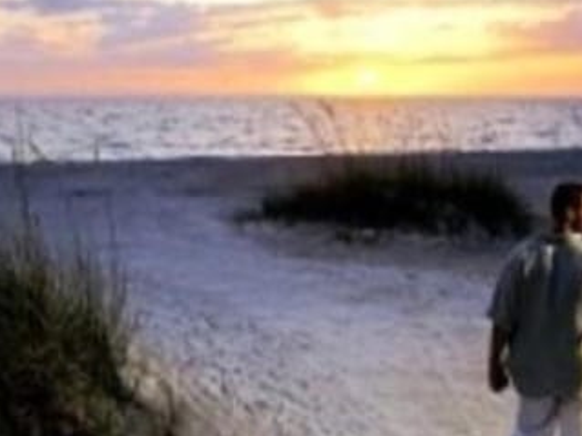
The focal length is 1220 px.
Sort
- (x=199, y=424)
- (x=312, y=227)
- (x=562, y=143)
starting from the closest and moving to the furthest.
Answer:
1. (x=199, y=424)
2. (x=312, y=227)
3. (x=562, y=143)

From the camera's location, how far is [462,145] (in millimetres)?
43030

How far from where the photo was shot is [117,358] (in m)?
6.36

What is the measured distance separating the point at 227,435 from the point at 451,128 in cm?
5714

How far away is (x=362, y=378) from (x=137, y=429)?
2097 millimetres

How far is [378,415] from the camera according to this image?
7034 millimetres

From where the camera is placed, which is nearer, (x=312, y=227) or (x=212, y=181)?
(x=312, y=227)

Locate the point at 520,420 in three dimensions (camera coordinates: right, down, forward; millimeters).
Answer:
(998, 880, 5290)

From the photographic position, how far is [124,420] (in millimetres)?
6001

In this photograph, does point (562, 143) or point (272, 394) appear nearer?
point (272, 394)

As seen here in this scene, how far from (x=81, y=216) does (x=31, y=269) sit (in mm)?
9165

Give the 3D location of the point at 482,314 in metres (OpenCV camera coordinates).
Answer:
(1.51, 0.76, 9.61)

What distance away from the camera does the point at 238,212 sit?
15.5 m

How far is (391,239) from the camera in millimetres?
12893

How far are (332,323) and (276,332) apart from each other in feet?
2.18

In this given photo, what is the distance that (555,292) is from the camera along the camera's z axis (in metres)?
5.15

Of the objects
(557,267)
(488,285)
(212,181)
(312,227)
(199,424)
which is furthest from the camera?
(212,181)

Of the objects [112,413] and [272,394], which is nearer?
[112,413]

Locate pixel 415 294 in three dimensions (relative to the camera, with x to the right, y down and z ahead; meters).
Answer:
(1.05, 0.65, 10.29)

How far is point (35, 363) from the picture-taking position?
218 inches

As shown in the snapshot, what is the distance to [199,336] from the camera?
26.7ft

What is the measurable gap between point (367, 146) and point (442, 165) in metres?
4.82

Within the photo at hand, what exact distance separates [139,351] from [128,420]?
1.20 meters
